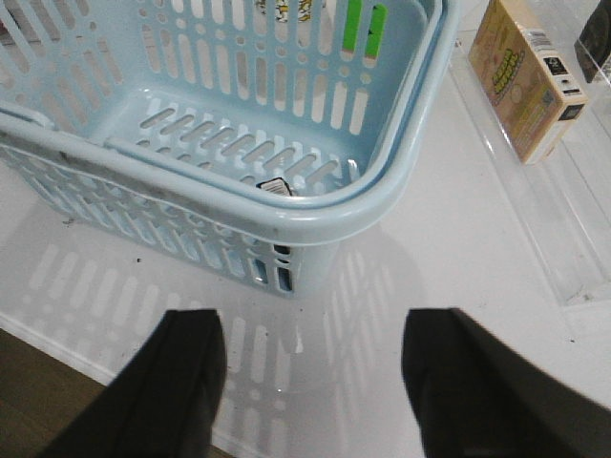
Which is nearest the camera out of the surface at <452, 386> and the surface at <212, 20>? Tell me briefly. Going with the surface at <452, 386>.
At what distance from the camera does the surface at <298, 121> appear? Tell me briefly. About 452 millimetres from the camera.
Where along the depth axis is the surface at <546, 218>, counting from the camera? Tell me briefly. Maybe 433 millimetres.
